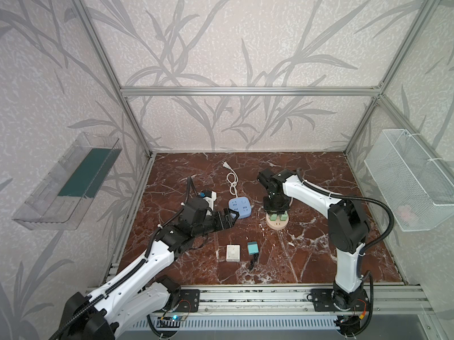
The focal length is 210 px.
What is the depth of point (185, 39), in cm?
82.3
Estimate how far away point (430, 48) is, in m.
0.75
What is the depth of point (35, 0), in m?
0.59
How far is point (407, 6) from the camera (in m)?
0.75
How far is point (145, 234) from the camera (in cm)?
91.8
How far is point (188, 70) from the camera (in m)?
0.91
